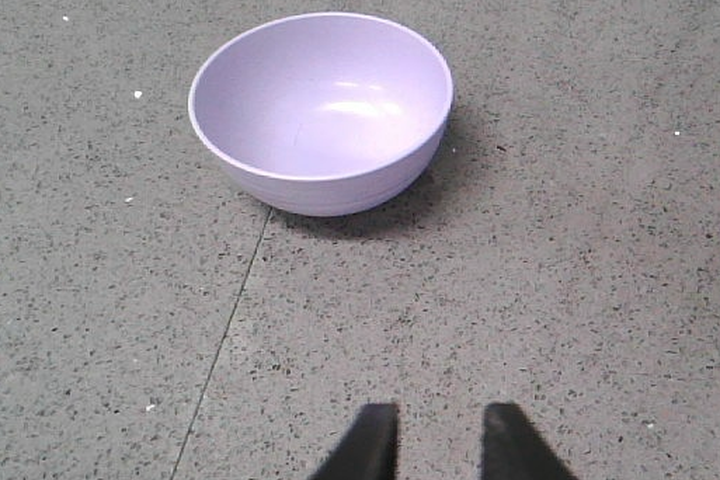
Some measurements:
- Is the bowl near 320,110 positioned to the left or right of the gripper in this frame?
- Easy: left.
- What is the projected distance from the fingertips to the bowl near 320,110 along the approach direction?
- 0.317 metres from the fingertips.
